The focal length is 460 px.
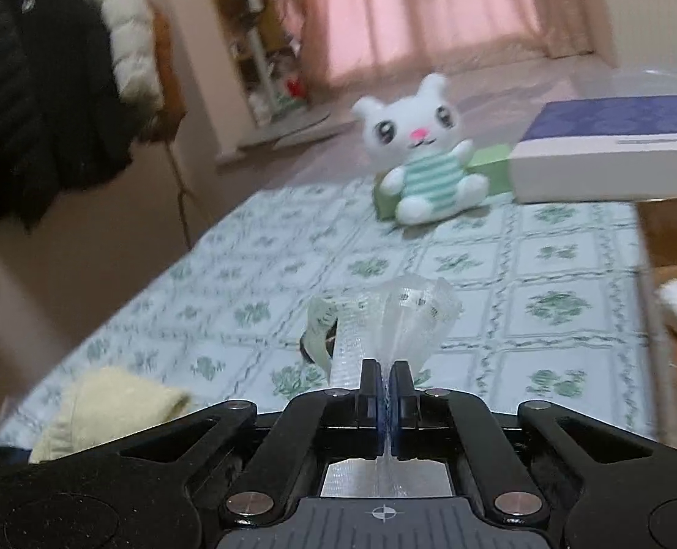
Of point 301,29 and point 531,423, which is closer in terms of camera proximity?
point 531,423

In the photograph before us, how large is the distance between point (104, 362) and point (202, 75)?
1.476 meters

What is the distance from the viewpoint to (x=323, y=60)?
82.74 inches

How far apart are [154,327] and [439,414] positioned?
482 mm

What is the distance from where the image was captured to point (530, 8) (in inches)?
62.75

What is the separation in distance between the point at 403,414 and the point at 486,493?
44mm

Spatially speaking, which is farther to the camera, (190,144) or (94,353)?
(190,144)

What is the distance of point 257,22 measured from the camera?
1.565 meters

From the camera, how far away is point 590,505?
0.180 feet

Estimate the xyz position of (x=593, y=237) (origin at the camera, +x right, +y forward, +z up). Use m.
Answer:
(0.245, 0.394, 0.035)

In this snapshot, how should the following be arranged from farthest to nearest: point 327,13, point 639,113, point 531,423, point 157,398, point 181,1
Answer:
point 327,13
point 181,1
point 639,113
point 157,398
point 531,423

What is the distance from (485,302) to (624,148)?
0.245m

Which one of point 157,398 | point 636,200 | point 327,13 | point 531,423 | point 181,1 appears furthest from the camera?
point 327,13

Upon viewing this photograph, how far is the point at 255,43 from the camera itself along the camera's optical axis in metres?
1.587

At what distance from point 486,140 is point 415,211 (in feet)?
1.118

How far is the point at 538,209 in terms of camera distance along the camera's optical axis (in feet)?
1.584

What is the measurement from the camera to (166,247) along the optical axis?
5.319 ft

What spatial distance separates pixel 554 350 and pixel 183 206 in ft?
5.198

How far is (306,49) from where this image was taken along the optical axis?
210.0 cm

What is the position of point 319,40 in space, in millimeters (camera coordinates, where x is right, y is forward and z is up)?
(-112, 2056, 1149)

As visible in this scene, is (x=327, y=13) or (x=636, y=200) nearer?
(x=636, y=200)

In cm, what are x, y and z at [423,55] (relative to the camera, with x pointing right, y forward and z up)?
(37.3, 189.7, 99.7)

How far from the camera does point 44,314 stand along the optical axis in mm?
1213
